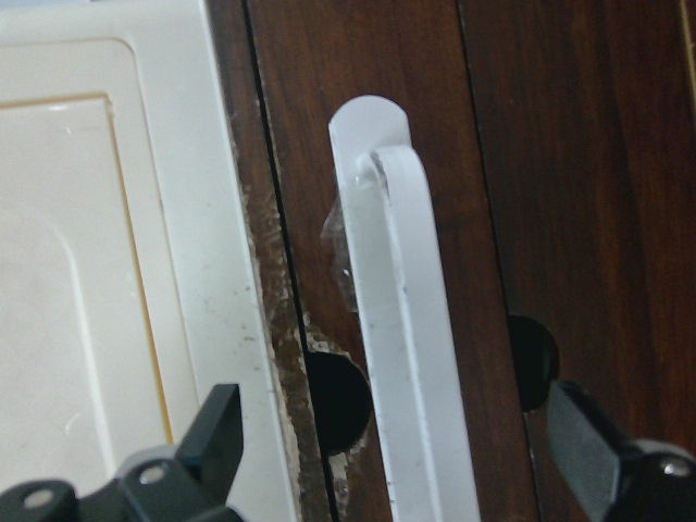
Operator: What's the depth of the surface at (218, 355) in this frame in cm?
Robot: 18.7
Operator: Quick one: depth of the surface at (647, 178) in cm?
Robot: 20.9
Operator: How far away from the viewer does the surface at (207, 480) sit in cm?
Robot: 10.9
